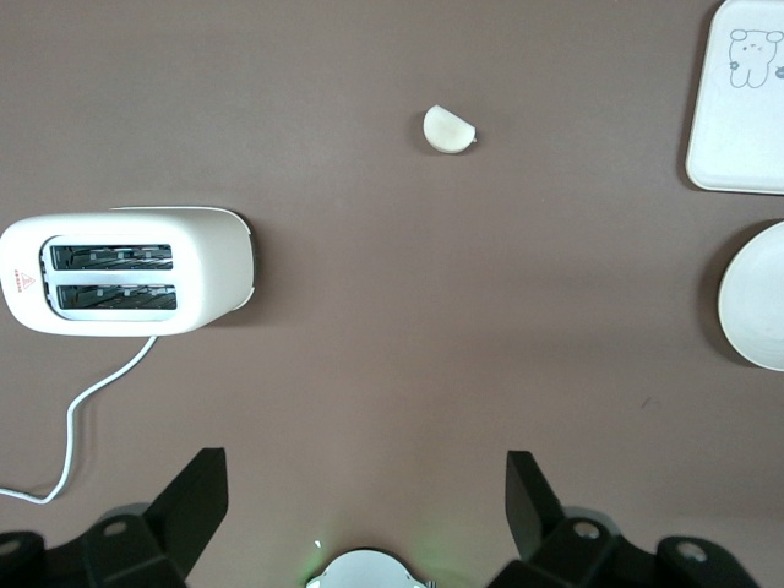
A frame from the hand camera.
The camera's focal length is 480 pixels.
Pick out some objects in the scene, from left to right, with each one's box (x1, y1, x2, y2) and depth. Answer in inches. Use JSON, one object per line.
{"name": "white toaster", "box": [0, 206, 255, 337], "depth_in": 19.6}
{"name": "white dome-shaped device", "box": [423, 105, 477, 154], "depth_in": 22.1}
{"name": "white rectangular tray", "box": [686, 0, 784, 194], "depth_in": 22.7}
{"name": "white round plate", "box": [718, 223, 784, 371], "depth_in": 24.0}

